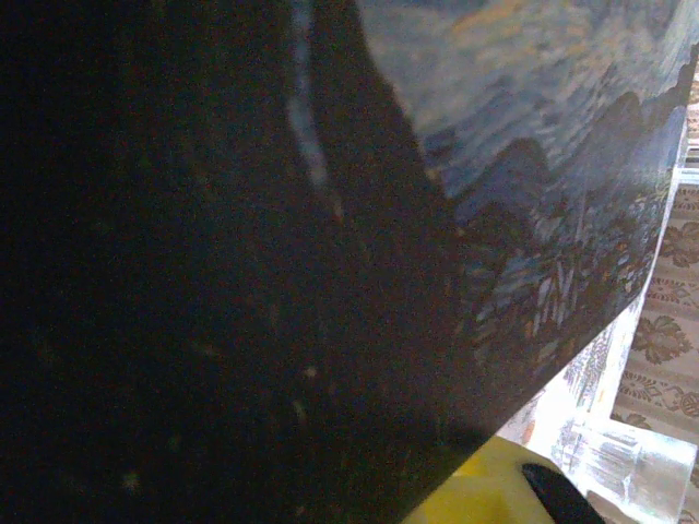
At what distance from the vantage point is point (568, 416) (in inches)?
15.23

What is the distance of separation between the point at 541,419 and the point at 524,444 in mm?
29

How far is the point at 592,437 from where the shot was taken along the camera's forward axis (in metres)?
0.394

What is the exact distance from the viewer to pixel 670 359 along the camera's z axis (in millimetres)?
565

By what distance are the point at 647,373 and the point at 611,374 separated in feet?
0.427

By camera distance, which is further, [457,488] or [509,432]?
[509,432]

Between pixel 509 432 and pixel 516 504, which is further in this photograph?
pixel 509 432

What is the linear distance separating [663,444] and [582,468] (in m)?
0.072

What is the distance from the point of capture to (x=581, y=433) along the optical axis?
40.1 centimetres

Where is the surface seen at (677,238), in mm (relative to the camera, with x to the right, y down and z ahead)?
(466, -35, 605)

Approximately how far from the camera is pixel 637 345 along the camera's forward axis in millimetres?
593

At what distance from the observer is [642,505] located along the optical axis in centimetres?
35.8

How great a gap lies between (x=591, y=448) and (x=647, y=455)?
0.043m

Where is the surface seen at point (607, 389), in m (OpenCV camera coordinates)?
(0.298, 0.148, 0.493)

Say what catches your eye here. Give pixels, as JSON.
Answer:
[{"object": "tin", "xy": [547, 164]}]

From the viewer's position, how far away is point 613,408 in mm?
588

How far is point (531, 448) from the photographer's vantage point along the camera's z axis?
1.056ft
